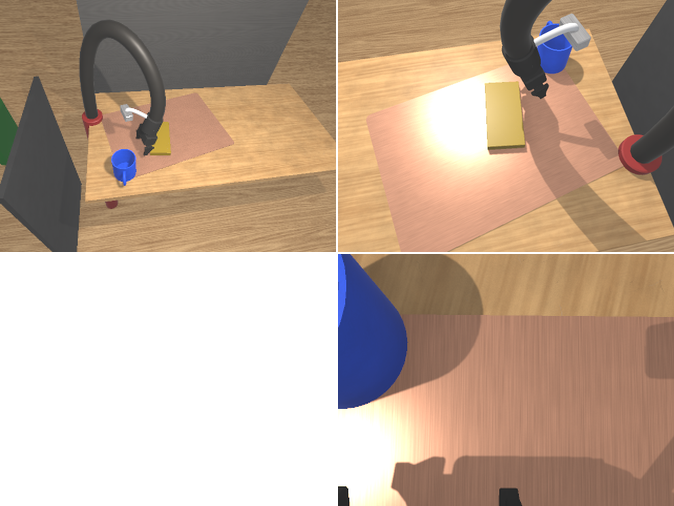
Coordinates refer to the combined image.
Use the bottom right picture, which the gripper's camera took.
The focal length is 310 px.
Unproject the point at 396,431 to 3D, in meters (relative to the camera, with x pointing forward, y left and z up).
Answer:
(0.193, 0.071, -0.033)

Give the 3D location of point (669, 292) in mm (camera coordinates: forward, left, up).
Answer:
(217, -109, 58)

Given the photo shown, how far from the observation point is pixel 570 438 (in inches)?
7.86

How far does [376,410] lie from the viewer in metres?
0.19

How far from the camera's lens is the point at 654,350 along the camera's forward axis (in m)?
0.21

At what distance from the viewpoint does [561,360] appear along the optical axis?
0.20 meters

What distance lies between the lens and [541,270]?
21.4 cm

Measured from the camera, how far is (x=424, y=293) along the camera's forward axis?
20.7cm

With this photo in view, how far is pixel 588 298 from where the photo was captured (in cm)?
21.3

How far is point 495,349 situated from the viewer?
0.20 m

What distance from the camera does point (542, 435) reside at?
0.651 feet

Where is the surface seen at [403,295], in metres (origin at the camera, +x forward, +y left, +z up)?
(0.205, 0.070, 0.058)
